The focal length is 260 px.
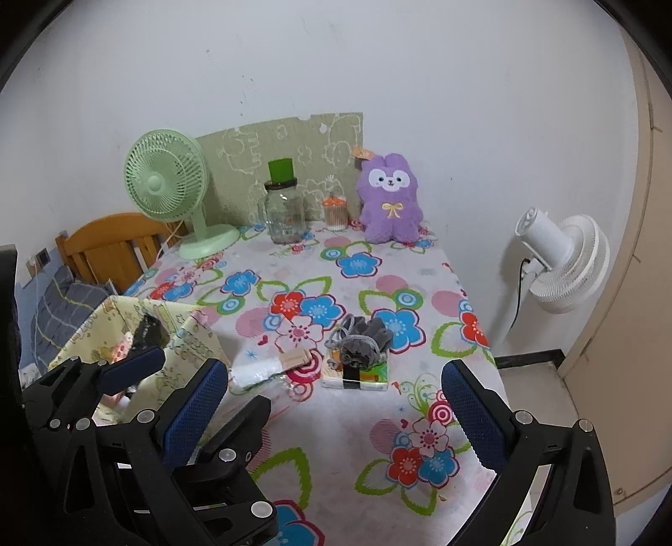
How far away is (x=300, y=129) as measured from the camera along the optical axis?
1.782 ft

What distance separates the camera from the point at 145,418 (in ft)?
0.199

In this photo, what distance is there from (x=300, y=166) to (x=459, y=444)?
2.113 ft

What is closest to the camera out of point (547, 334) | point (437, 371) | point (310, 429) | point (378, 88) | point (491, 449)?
point (491, 449)

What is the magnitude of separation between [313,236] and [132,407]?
512mm

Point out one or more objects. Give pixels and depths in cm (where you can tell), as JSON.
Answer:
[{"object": "purple plush bunny", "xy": [388, 197], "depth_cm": 50.8}, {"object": "tissue pack", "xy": [357, 376], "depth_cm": 25.4}, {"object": "white floor fan", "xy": [563, 261]}]

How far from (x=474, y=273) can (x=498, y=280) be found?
107mm

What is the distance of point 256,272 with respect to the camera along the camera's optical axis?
1.571 feet

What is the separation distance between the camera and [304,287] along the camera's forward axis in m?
0.424

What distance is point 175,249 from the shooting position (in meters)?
0.619

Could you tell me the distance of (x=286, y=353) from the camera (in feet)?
0.966

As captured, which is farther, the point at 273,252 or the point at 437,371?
the point at 273,252

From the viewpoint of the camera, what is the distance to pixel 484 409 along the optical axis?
0.233ft

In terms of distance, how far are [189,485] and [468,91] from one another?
0.764 meters

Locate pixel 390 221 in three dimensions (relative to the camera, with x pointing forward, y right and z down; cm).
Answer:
(51.2, 11.6, -13.5)

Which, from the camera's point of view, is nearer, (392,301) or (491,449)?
(491,449)

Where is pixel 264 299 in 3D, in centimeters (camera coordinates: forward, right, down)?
(40.0, -10.9, 1.8)

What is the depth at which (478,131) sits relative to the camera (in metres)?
0.489
